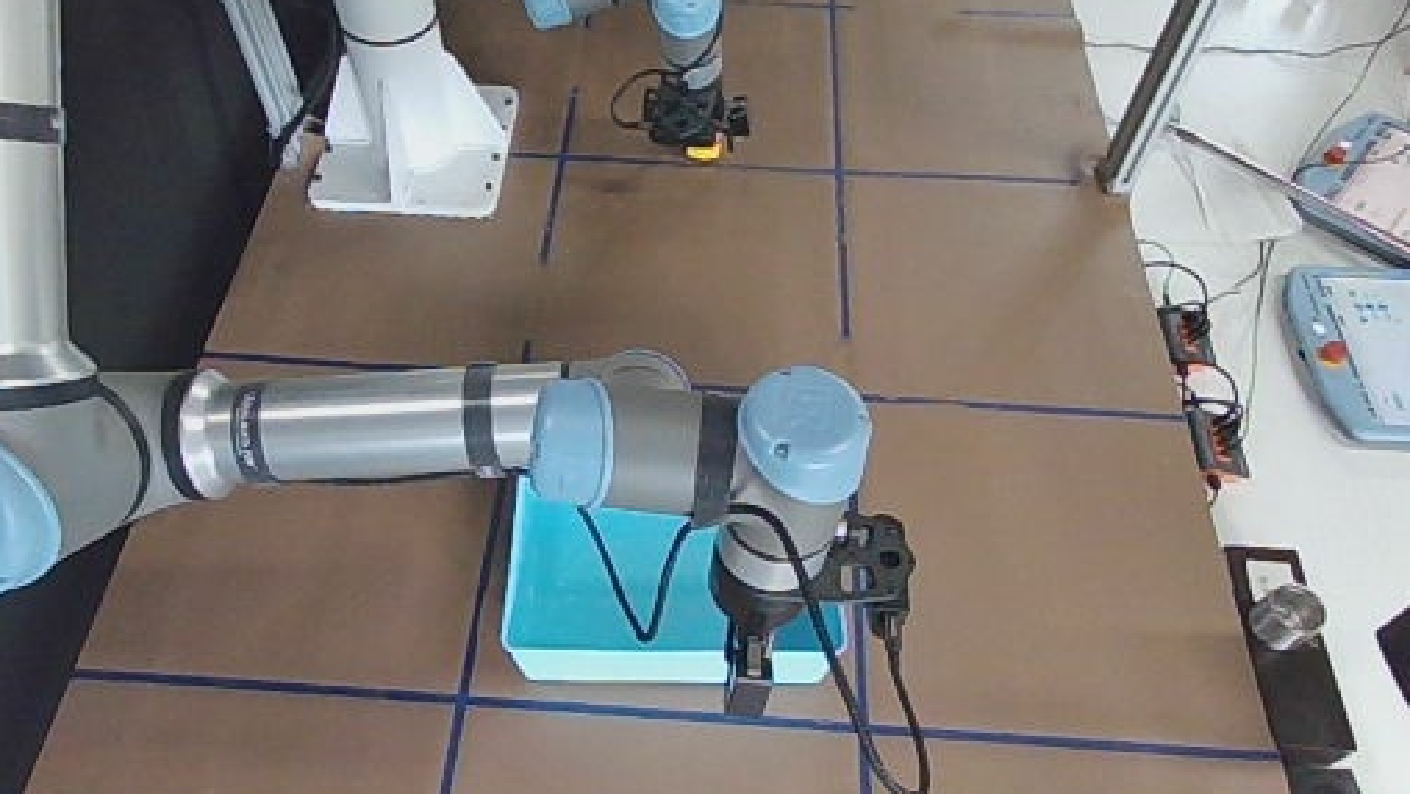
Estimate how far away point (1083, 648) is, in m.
1.058
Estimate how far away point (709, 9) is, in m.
1.181
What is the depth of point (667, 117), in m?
1.302
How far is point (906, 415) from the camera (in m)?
1.220
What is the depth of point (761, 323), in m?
1.305
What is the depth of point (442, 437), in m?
0.715
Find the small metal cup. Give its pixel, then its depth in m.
(1286, 614), 1.086 m
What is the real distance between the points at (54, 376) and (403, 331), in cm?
71.0
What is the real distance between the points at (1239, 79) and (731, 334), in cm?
112.1
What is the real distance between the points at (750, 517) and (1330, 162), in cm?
147.4
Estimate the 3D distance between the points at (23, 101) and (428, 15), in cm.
78.7
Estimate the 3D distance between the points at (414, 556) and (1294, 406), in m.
1.143
